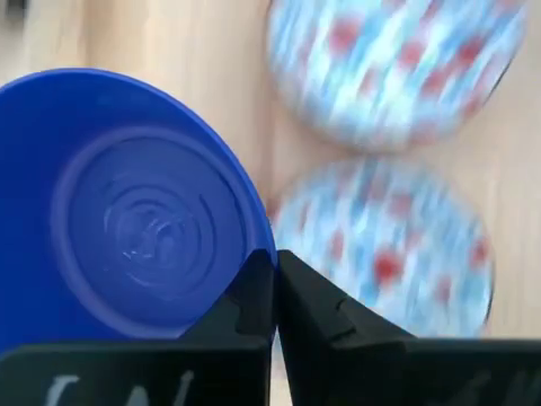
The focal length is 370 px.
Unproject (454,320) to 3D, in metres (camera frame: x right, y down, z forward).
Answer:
(0.115, 0.074, 0.237)

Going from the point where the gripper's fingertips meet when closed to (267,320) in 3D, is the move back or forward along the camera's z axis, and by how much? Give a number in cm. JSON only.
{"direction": "back", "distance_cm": 4.5}

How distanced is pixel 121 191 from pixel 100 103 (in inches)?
1.30

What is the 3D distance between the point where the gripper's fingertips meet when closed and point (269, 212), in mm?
134

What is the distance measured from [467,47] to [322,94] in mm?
80

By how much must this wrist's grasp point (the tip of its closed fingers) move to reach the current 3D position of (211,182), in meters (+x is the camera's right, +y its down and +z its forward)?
(-0.023, -0.028, 0.021)

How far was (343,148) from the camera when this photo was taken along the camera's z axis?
0.241m

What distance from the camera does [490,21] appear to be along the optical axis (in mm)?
192

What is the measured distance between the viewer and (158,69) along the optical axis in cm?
24.9

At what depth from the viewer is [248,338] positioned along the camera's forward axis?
0.059m

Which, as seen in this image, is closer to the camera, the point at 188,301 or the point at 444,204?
the point at 188,301

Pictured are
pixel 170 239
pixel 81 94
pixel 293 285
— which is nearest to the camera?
pixel 293 285

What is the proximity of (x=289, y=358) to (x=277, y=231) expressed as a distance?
0.160m

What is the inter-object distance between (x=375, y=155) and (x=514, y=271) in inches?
4.35

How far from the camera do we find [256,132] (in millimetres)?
244

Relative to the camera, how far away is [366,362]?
0.045 metres

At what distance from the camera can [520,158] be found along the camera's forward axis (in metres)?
0.235

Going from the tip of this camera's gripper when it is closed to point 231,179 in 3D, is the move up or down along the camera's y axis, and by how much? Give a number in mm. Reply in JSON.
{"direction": "up", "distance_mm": 28}

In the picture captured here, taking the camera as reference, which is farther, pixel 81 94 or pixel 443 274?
pixel 443 274

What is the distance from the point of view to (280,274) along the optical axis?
88 mm

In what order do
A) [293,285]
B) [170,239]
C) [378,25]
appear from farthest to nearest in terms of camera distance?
1. [378,25]
2. [170,239]
3. [293,285]

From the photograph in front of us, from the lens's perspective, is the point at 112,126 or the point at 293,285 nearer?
the point at 293,285

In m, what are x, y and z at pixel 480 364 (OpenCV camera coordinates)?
(0.020, 0.016, 0.036)

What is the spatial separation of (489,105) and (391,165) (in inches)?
2.72

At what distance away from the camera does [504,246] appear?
9.27 inches

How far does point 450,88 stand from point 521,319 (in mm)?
148

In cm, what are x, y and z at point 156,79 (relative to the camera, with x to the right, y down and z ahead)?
(-8.0, -8.6, 24.9)
